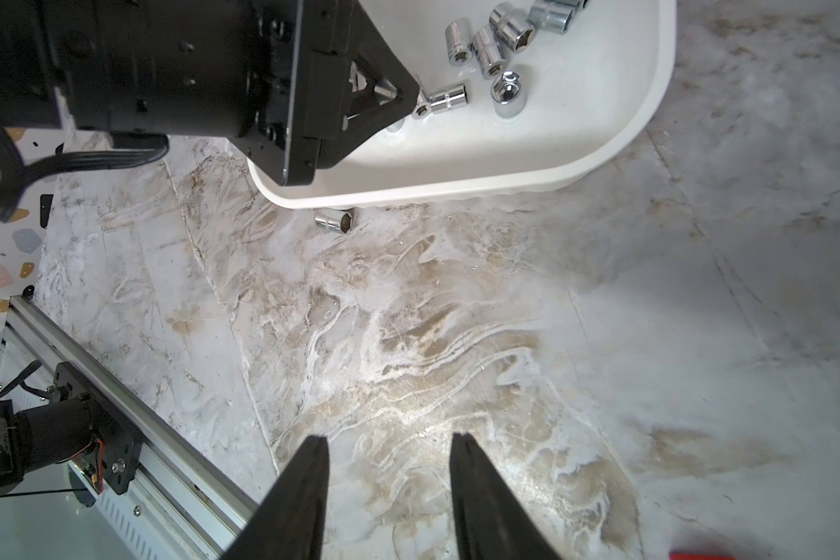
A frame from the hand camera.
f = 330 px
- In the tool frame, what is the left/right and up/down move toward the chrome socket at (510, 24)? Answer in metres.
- You'd move 0.075 metres to the right and 0.121 metres up.
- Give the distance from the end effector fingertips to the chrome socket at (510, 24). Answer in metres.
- That's about 0.239 metres.
